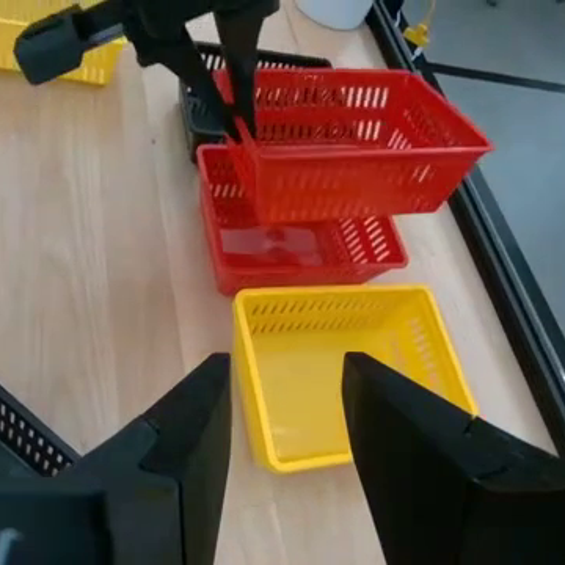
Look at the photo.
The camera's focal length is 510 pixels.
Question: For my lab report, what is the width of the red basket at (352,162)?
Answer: About 15.9 centimeters.

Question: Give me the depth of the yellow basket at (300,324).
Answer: About 37.1 centimeters.

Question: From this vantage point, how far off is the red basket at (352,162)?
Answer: About 28.6 centimeters.

